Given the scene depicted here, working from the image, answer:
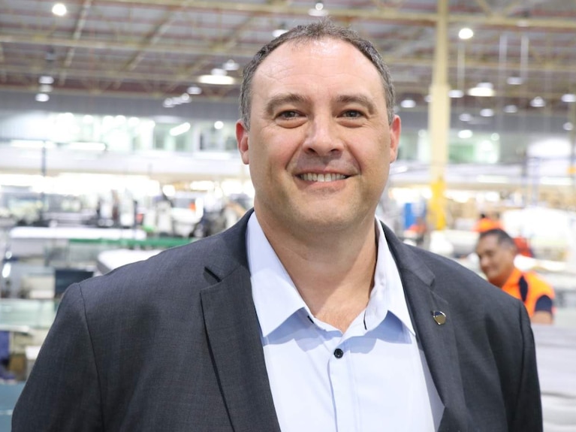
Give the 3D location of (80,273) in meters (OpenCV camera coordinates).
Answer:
(-1.32, 0.37, 4.95)

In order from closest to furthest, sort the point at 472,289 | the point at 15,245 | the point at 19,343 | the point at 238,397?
the point at 238,397 → the point at 472,289 → the point at 19,343 → the point at 15,245

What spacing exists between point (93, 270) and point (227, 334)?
3931mm

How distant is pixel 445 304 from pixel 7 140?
729 cm

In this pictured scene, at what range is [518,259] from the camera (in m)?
8.02

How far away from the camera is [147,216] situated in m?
8.47

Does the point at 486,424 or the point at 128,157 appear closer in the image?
the point at 486,424

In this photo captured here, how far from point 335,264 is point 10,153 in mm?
22186

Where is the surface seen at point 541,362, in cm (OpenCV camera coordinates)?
(59, 34, 182)

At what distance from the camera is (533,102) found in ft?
93.0

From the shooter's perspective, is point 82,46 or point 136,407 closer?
point 136,407

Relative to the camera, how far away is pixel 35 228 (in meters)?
9.02

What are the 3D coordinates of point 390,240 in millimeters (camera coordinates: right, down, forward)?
(200, 47, 1510)

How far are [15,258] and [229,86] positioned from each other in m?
19.4

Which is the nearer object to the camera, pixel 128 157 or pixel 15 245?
pixel 15 245

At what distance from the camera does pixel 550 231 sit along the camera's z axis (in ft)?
31.5

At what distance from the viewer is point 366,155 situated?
4.30 feet

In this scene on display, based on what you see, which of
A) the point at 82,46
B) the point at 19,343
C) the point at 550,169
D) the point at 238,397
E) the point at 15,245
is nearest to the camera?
the point at 238,397

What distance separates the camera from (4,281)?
7.05 meters

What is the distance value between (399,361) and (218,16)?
1732 centimetres

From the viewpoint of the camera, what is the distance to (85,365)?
4.09 feet

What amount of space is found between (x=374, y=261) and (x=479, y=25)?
54.9 feet

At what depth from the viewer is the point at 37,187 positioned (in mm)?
18454
